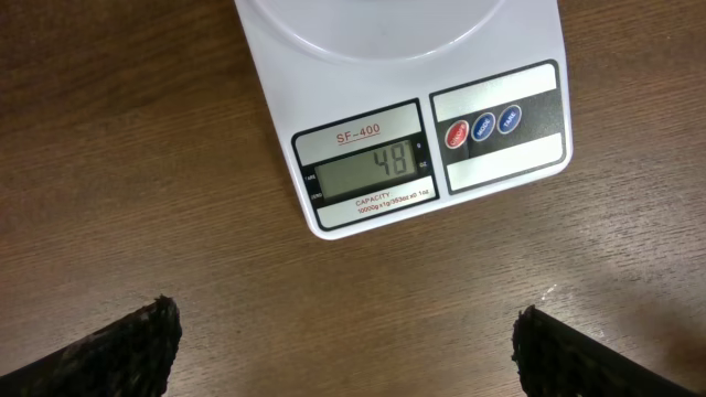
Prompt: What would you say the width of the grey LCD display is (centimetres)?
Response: 1.7 centimeters

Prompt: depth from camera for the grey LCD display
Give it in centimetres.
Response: 19.1 centimeters

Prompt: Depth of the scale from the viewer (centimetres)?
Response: 18.1 centimeters

